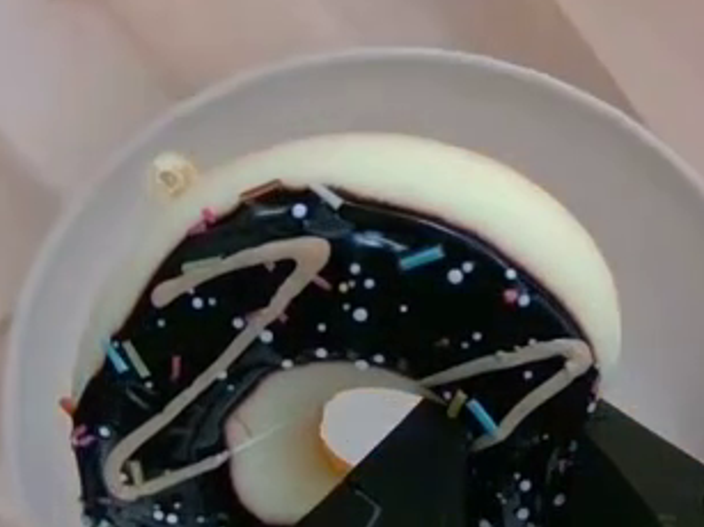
Need depth of point (262, 136) from the camera. Round it.
Answer:
Somewhere near 18 cm.
please estimate depth for point (542, 83)
Round it.
Answer:
About 16 cm.
Okay, point (700, 46) versus point (427, 319): which one's closer to the camera?
Answer:
Point (427, 319), I think.
Give me the depth of point (542, 305). Round it.
Answer:
Approximately 8 cm.
what depth is point (374, 491) at
Round it.
Answer:
Somewhere near 7 cm.
Tell me the distance from the viewpoint to point (276, 282). Round it.
Answer:
I'd estimate 9 cm.
